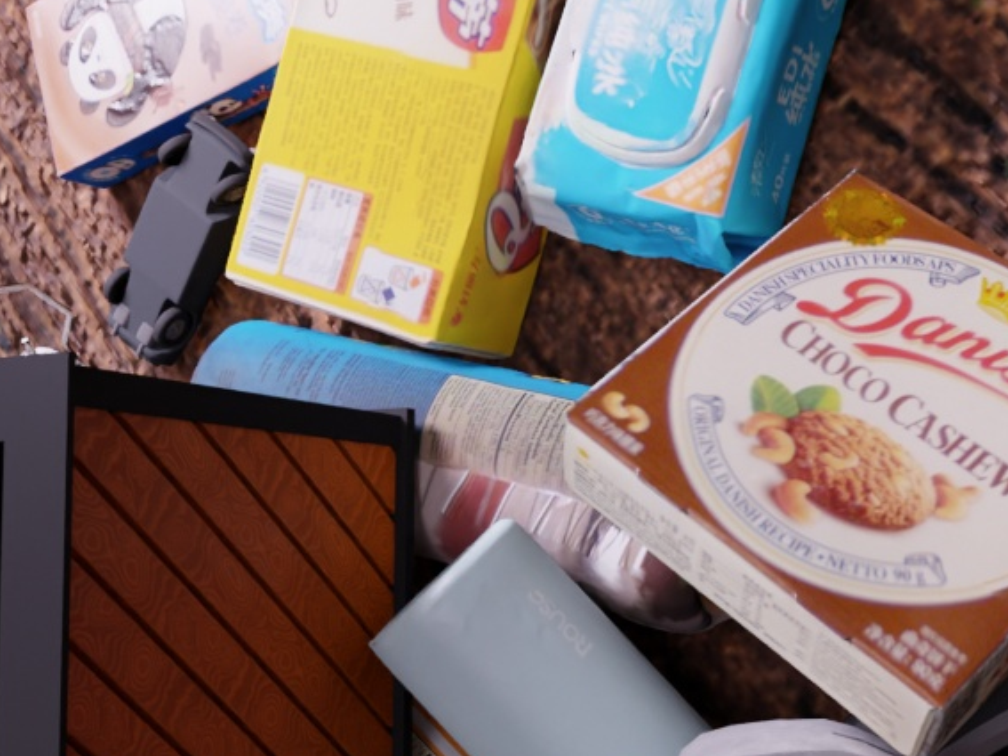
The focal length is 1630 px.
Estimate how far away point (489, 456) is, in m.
0.576
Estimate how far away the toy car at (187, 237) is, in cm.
71.7
